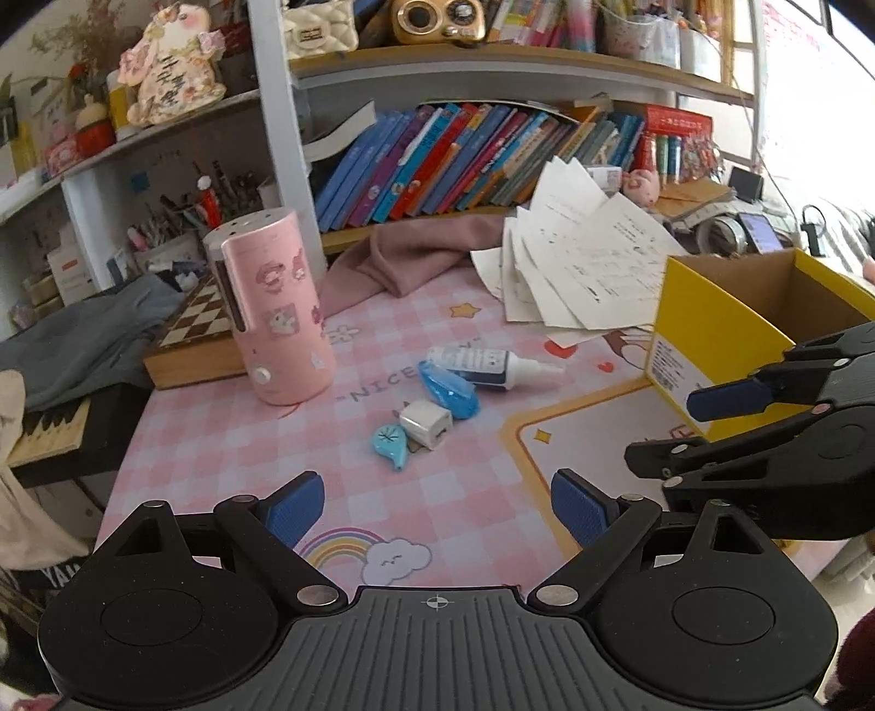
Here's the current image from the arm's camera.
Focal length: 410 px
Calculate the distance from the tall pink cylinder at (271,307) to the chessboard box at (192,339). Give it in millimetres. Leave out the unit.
156
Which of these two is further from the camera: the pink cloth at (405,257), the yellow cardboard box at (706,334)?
pink cloth
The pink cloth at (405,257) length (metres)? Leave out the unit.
0.257
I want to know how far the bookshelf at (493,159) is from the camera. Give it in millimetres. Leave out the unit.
624
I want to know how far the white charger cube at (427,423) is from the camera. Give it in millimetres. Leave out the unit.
299
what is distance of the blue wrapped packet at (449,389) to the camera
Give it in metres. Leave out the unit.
0.310
